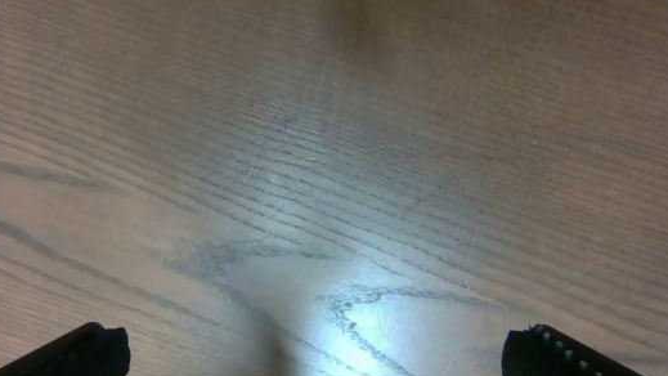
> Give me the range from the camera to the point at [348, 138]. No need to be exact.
About 9 inches
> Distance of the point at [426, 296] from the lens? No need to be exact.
About 10 inches
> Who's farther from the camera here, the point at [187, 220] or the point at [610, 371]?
The point at [187, 220]
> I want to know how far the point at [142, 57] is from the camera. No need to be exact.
About 9 inches
